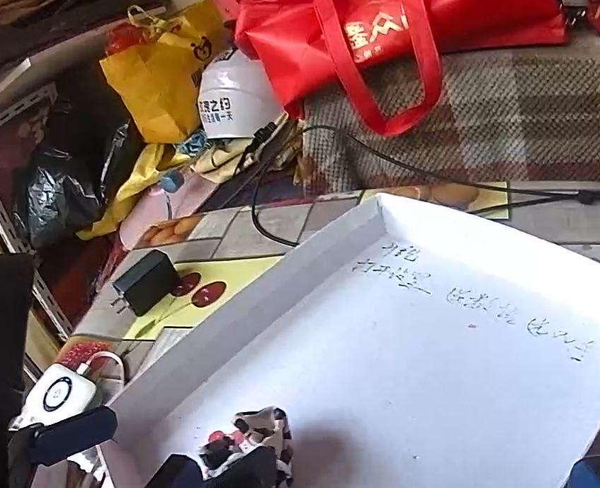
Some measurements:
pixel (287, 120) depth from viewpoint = 72.8 cm
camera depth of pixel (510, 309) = 27.2 cm
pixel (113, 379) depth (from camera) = 37.8 cm
